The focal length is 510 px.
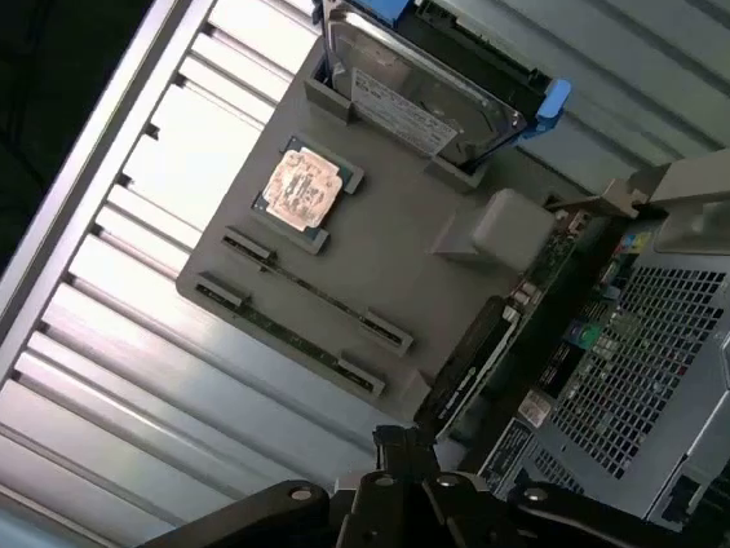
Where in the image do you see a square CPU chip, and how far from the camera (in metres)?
(305,185), 0.337 metres

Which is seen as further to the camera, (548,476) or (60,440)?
(60,440)

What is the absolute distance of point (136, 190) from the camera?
361mm

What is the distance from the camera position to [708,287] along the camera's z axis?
241 mm

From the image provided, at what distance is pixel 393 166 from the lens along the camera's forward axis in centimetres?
35.1

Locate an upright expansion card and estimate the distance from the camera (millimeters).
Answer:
[476,347], 291 millimeters

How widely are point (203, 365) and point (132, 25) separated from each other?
1027 millimetres

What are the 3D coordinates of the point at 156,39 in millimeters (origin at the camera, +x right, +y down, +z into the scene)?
(-143, -161, 351)

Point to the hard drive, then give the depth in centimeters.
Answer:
[411,97], 24.7 centimeters

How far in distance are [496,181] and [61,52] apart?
1136mm

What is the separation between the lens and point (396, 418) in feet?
1.20

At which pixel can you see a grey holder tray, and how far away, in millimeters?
(390, 244), 354 millimeters

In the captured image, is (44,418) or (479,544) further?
(44,418)

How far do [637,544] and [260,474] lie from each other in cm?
32.8

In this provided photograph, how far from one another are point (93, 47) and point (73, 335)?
987 mm

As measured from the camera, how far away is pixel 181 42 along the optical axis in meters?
0.35

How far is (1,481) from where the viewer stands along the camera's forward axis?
1.205 ft

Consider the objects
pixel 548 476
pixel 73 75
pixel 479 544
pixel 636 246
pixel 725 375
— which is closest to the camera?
pixel 479 544

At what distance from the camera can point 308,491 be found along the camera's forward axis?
102 mm

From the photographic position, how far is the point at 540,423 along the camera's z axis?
31.6cm

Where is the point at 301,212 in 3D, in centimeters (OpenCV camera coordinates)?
(-4.2, -4.0, 33.8)
